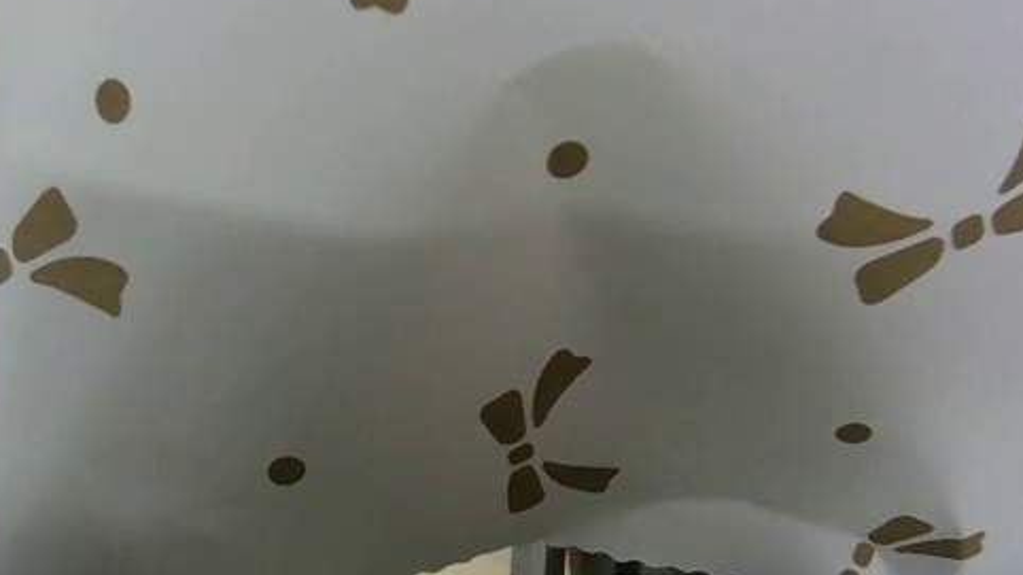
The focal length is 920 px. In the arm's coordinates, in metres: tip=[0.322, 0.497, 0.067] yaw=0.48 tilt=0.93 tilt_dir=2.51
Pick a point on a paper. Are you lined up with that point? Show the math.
Paper: at (669, 217)
Spot straight below the gripper: (570, 408)
Error right in the picture ≈ 0.054 m
Error up in the picture ≈ 0.034 m
Picture right, in the arm's axes = (cos(yaw), sin(yaw)) = (cos(0.48), sin(0.48)) = (0.887, 0.462)
Picture up, in the arm's axes = (-sin(yaw), cos(yaw)) = (-0.462, 0.887)
Move = error right * picture right + error up * picture up = 0.054 * (0.887, 0.462) + 0.034 * (-0.462, 0.887) = (0.032, 0.055) m
New position = tip + move = (0.322, 0.497) + (0.032, 0.055) = (0.354, 0.552) m
Length of the move = sqrt(0.032^2 + 0.055^2) = 0.064 m
Lined up (within 0.02 m)? 0.064 >= 0.02, so no
